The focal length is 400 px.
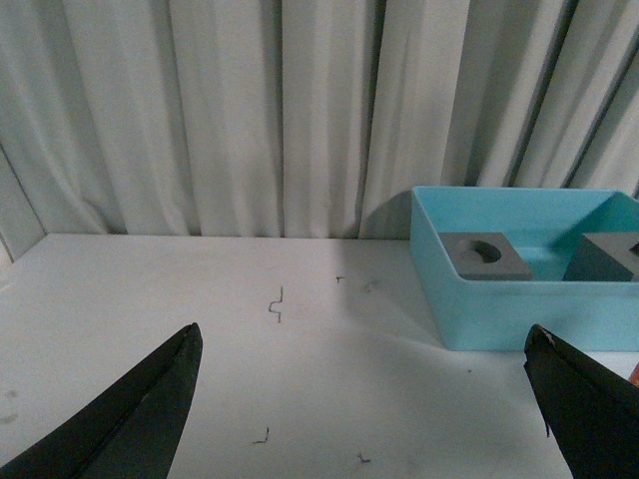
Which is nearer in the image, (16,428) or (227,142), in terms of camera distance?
(16,428)

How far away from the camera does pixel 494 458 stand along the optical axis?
340 mm

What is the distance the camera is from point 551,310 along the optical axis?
1.333 ft

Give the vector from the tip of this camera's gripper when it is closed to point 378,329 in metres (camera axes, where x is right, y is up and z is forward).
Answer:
(0.062, -0.079, 0.373)

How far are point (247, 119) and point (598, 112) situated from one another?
0.481 meters

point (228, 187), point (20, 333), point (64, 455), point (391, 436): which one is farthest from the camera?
point (228, 187)

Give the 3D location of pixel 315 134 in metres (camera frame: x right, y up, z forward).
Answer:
(-0.006, 0.151, 0.541)

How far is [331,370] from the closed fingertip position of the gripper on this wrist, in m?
0.339

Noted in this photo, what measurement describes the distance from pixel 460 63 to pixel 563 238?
322mm

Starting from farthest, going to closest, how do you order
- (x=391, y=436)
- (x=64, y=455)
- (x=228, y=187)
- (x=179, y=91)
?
(x=228, y=187), (x=179, y=91), (x=391, y=436), (x=64, y=455)

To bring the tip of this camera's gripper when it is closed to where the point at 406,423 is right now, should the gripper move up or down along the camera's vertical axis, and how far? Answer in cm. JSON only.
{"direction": "down", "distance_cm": 14.4}

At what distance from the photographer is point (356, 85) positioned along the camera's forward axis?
0.509 m

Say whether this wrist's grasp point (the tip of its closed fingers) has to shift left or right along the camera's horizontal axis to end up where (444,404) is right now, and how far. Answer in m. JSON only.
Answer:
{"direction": "right", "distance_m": 0.114}

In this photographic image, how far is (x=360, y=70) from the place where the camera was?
0.500 metres

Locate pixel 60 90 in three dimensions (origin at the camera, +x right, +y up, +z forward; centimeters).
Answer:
(-34.1, 20.4, 51.9)

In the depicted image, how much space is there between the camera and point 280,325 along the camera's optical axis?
47.9 centimetres

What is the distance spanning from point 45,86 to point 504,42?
590mm

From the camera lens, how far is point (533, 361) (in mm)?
97

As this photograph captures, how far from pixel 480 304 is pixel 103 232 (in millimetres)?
578

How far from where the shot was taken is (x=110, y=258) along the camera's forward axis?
59.3cm

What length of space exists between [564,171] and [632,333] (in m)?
0.257

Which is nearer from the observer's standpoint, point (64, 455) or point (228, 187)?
point (64, 455)

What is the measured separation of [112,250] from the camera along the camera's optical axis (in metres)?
0.612

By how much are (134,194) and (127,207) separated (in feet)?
0.091

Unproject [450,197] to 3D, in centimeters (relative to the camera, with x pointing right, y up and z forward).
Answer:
(19.4, 7.1, 58.6)

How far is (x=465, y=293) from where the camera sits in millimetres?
394

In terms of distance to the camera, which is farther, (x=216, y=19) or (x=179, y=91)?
(x=179, y=91)
